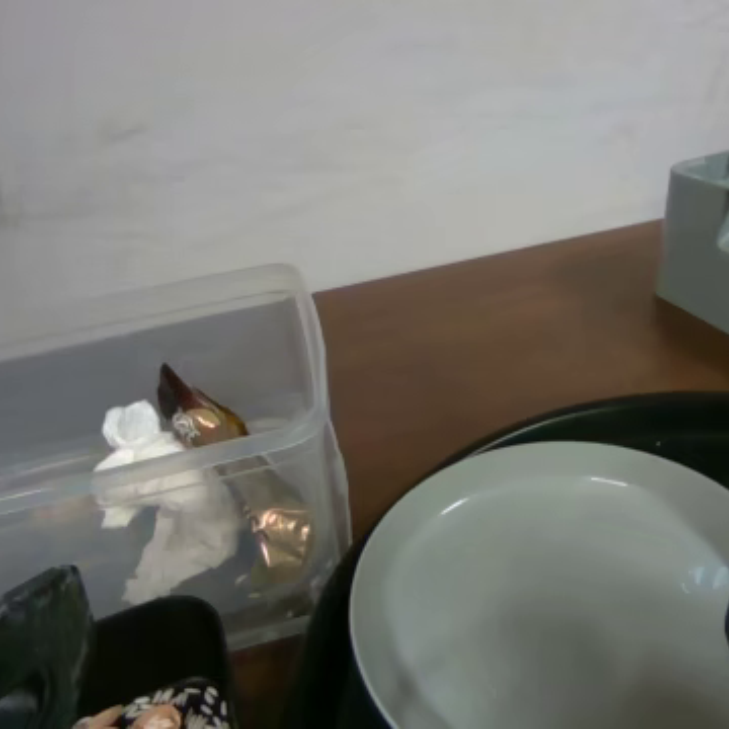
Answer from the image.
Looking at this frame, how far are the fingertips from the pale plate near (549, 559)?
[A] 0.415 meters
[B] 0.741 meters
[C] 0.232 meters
C

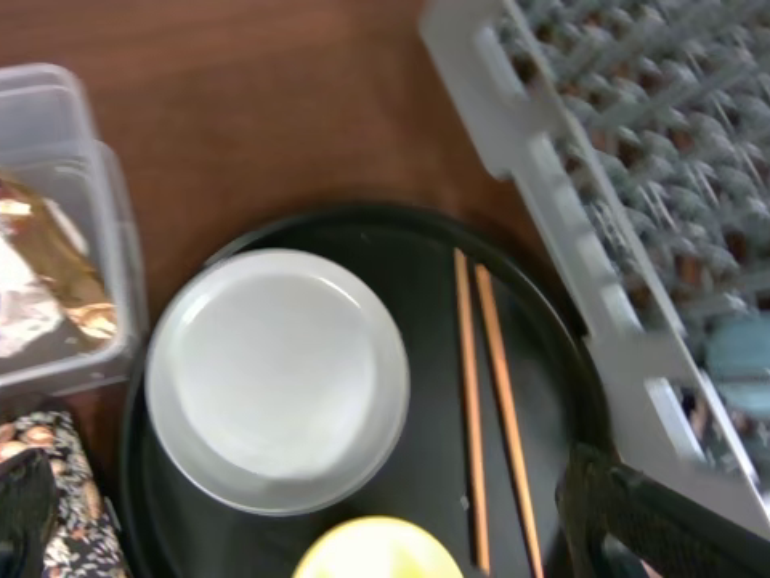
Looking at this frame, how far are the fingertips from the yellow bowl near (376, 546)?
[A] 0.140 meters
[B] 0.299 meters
B

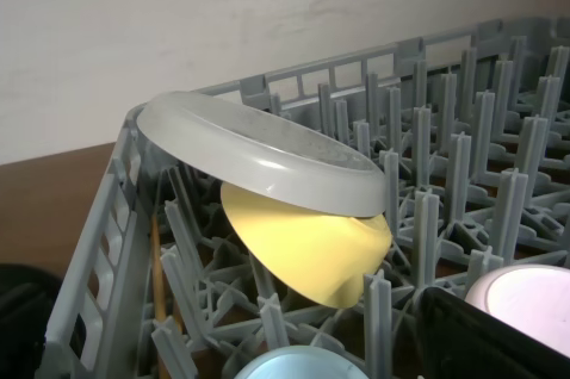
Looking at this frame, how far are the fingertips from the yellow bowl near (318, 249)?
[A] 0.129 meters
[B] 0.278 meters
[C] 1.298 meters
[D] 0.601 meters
A

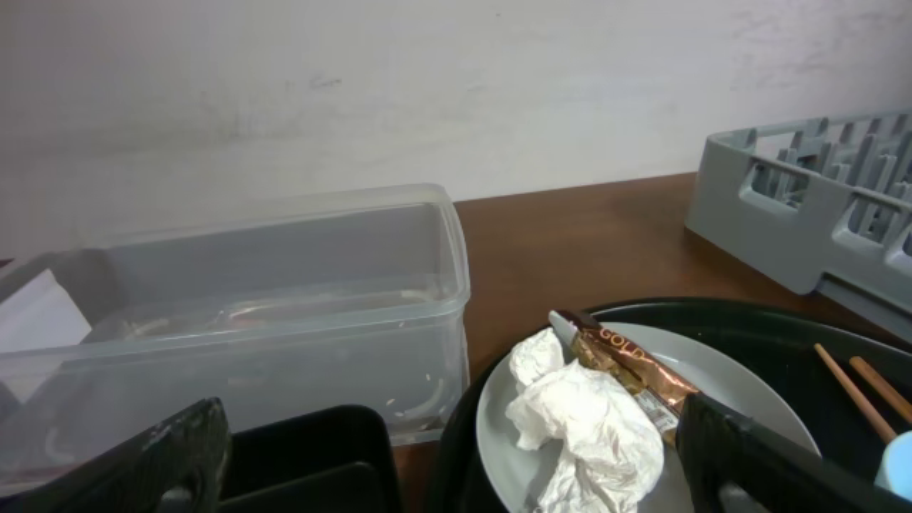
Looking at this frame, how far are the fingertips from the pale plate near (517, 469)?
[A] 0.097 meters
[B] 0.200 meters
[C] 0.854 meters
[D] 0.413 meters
B

